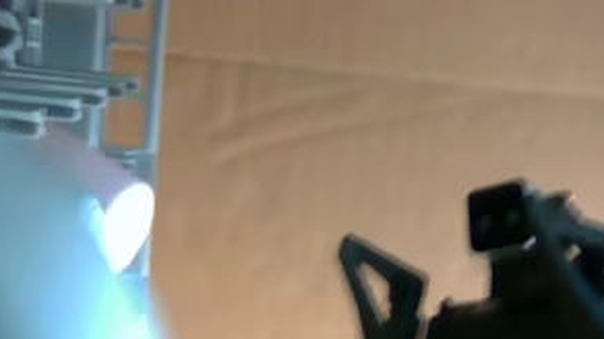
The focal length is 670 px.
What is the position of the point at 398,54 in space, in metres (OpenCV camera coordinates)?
(0.098, -0.117, 0.674)

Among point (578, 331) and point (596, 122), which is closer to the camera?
point (578, 331)

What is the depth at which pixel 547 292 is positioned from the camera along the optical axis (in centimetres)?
30.9

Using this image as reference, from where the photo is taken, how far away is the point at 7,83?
0.354 meters

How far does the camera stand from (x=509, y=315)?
13.12 inches

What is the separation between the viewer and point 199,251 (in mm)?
708

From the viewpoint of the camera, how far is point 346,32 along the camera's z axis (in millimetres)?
665

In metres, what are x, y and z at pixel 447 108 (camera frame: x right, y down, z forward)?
(0.153, -0.064, 0.693)

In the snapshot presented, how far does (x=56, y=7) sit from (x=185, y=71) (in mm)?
221

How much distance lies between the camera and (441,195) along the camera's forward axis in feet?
2.348

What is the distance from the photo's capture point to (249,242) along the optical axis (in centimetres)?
71.0

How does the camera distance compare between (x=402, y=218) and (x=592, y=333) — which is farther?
(x=402, y=218)

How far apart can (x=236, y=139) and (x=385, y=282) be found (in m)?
0.329

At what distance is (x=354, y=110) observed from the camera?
2.246 ft

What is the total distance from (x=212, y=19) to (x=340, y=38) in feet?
0.416

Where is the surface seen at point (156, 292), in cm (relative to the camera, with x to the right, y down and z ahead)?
(-15.1, 12.7, 71.6)

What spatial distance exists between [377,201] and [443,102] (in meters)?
0.125

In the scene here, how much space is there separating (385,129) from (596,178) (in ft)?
0.811

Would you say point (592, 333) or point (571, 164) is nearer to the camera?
point (592, 333)

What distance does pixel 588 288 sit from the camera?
301mm

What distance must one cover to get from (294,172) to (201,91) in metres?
0.124
